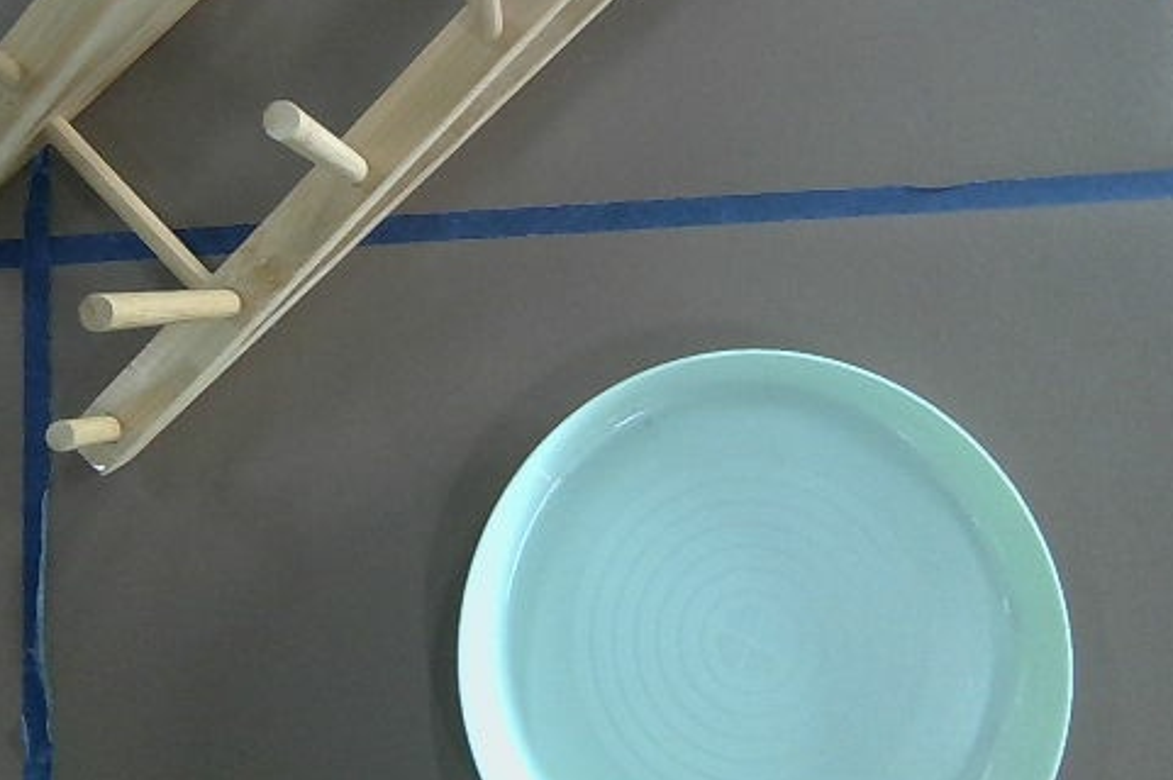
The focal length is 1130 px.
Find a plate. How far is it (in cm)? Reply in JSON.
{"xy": [762, 598], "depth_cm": 36.2}
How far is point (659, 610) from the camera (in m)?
0.36
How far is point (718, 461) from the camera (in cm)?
36.5
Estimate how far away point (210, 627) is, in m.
0.37
